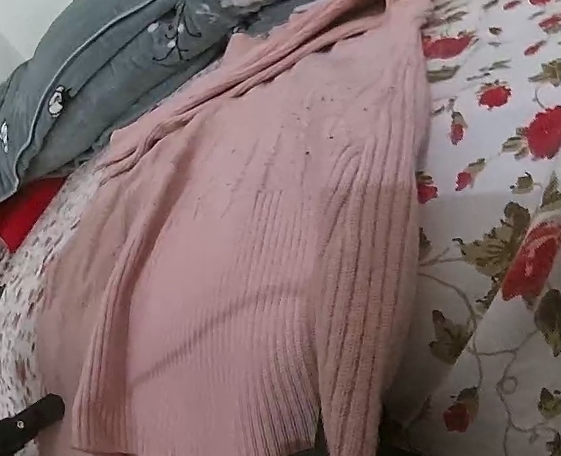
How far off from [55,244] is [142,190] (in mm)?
239

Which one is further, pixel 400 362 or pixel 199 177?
pixel 199 177

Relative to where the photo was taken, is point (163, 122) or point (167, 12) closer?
point (163, 122)

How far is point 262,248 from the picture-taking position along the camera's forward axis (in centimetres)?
14.2

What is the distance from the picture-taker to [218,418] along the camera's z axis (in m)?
0.12

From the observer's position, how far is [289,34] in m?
0.30

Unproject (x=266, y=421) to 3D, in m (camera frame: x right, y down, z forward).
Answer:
(-0.005, 0.054, 0.109)

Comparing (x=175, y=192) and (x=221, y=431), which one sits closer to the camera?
(x=221, y=431)

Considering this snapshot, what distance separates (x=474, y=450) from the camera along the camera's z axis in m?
0.07

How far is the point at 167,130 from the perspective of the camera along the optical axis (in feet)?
1.16

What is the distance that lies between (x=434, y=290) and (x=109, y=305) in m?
0.14

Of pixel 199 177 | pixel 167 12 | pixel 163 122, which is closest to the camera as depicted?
pixel 199 177

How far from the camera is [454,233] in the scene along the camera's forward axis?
100 millimetres

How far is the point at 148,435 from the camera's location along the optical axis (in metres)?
0.15

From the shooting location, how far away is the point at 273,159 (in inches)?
7.01

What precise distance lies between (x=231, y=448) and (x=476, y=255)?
9.2 centimetres

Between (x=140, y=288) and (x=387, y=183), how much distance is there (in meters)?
0.12

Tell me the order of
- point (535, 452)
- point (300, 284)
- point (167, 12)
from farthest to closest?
point (167, 12) > point (300, 284) > point (535, 452)

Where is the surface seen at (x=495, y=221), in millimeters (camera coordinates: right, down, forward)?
(52, -3, 93)

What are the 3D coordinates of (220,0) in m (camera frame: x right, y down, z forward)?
(-0.100, -0.337, 0.544)

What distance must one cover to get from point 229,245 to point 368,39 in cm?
15.7

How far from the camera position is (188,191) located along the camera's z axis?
21.8 cm
